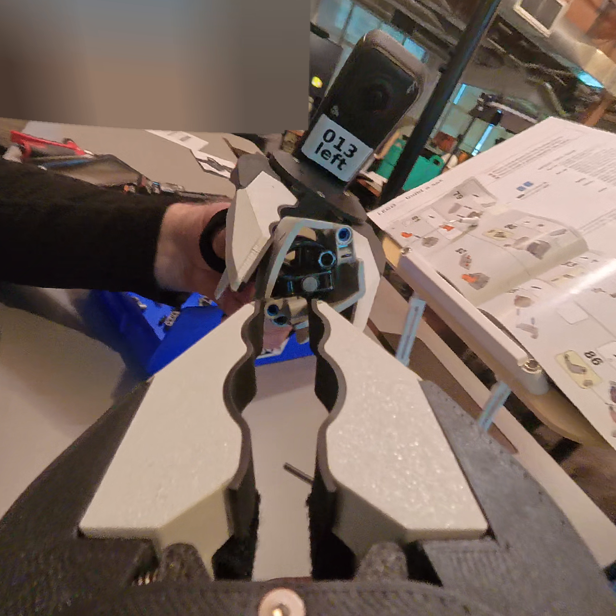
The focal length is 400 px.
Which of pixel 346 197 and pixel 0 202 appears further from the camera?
pixel 0 202

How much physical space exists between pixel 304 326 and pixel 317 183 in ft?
0.437

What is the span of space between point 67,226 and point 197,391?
30.9cm

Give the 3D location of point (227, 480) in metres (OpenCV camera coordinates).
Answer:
(-0.014, 0.031, 0.067)

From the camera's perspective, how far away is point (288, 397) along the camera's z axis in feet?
1.447

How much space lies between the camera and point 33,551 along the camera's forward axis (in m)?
0.054

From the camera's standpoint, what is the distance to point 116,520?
0.195 ft

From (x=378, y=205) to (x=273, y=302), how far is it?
3.574 ft

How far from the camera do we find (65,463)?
68mm

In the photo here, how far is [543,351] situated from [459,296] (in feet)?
0.291

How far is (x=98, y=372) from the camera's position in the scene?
1.170 ft

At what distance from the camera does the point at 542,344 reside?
32.7 cm

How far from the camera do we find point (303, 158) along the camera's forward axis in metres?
0.280

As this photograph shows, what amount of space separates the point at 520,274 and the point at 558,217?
0.323ft

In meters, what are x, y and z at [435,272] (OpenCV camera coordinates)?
(0.130, -0.034, 0.418)

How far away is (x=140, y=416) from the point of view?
0.080 meters

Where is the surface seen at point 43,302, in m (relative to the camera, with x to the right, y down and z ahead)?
(-0.277, -0.005, 0.401)

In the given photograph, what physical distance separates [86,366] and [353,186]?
9.208 feet

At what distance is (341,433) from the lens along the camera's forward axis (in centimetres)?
7.9
